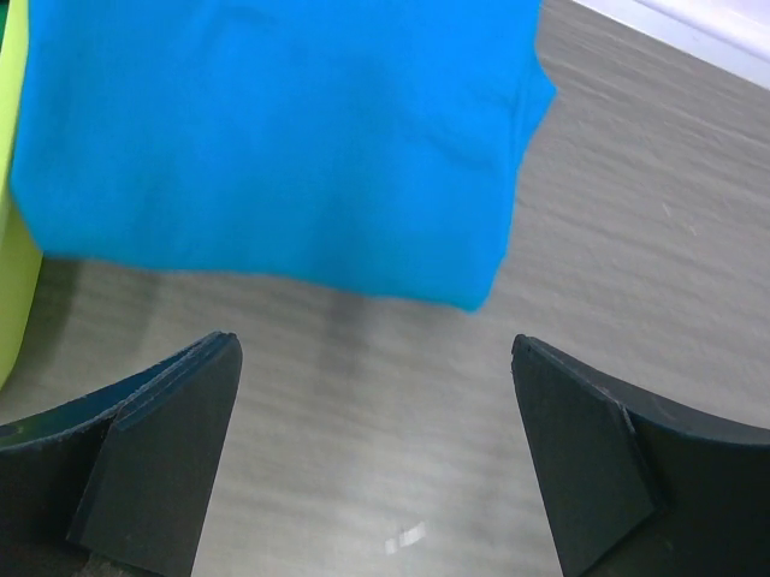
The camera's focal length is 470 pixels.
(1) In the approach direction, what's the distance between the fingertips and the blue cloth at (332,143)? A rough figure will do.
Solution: ~8 centimetres
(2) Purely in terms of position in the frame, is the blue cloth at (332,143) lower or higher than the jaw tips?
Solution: Higher
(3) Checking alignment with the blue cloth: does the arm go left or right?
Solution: Left
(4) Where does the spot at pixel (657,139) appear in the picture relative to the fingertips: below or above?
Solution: Above
